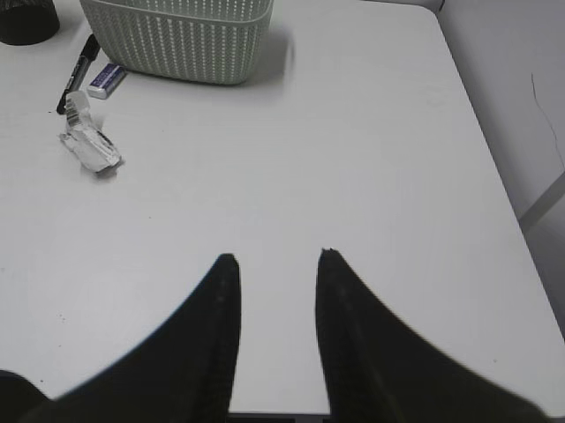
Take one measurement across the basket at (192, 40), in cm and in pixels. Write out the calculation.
True size ≈ 18.2 cm
Edge pixels: (99, 42), (262, 42)
Apparent size = 262 - 99 = 163 px
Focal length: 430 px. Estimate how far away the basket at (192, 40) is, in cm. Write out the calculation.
Depth = focal length × true size / apparent size = 430 × 18.2 / 163 = 48.0 cm
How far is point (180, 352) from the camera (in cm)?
7.2
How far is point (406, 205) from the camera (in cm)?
42.9
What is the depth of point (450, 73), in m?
0.57
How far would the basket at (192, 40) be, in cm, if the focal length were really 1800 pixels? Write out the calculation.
Depth = focal length × true size / apparent size = 1800 × 18.2 / 163 = 201.0 cm
